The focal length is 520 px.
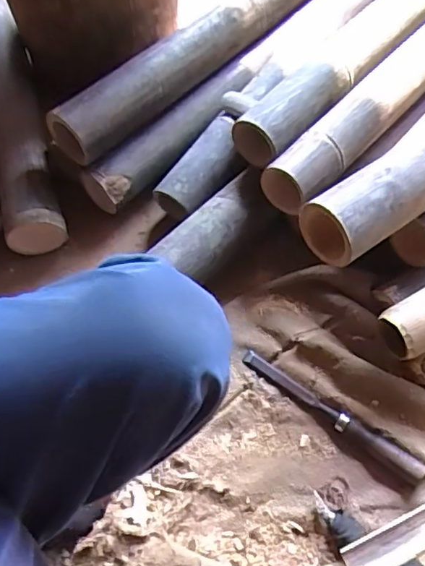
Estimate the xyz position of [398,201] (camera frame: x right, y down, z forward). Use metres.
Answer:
(0.192, -0.084, 0.533)

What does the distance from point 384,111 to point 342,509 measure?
490mm

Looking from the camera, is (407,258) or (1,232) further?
(1,232)

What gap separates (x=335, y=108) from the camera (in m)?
0.67

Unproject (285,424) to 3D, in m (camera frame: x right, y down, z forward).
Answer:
(0.087, 0.167, 0.611)

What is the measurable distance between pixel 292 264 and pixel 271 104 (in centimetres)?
20.5

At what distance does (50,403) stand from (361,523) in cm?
42.4

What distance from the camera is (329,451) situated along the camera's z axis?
0.59 metres

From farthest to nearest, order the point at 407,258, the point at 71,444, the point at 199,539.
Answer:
1. the point at 407,258
2. the point at 199,539
3. the point at 71,444

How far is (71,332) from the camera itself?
277mm

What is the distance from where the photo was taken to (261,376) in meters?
0.64

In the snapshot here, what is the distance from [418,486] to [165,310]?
0.43 m

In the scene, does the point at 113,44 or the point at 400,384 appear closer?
the point at 400,384

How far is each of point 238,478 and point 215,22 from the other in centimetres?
61.1

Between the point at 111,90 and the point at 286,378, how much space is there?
42.4 centimetres

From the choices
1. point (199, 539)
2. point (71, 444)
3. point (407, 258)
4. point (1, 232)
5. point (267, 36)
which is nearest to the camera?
point (71, 444)

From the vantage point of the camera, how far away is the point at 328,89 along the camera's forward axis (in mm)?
679

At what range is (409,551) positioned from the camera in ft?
1.60

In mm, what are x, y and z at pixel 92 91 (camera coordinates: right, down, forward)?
(-152, -243, 673)

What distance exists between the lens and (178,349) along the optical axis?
0.889ft

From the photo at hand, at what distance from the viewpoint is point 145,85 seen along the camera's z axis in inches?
26.97

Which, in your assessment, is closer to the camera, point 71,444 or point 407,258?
point 71,444

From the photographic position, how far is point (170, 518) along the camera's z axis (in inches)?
22.40
